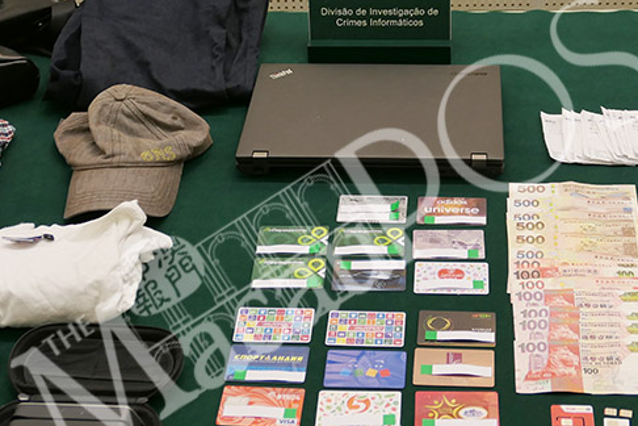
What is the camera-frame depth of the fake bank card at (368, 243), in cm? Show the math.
Edge pixels: (332, 241), (405, 241)
True size across the line of sight ≈ 8.8 cm
Size in pixels = 405 − 332 = 73 px
Focal length ≈ 1220 px
Distance = focal length × true size ÷ size in pixels = 1220 × 8.8 ÷ 73 = 147.1 cm
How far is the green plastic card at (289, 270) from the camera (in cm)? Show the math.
Edge pixels: (252, 272), (326, 272)
True size across the line of sight ≈ 8.7 cm
Size in pixels = 326 − 252 = 74 px
Distance = focal length × true size ÷ size in pixels = 1220 × 8.7 ÷ 74 = 143.4 cm
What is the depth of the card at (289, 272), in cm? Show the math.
Edge pixels: (252, 272), (326, 272)
True size across the line of sight ≈ 8.7 cm
Size in pixels = 326 − 252 = 74 px
Distance = focal length × true size ÷ size in pixels = 1220 × 8.7 ÷ 74 = 143.4 cm
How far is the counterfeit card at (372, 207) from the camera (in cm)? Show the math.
Edge pixels: (337, 208), (407, 209)
True size across the line of sight ≈ 8.6 cm
Size in pixels = √((407 − 337)² + (209 − 208)²) = 70 px
Distance = focal length × true size ÷ size in pixels = 1220 × 8.6 ÷ 70 = 149.9 cm
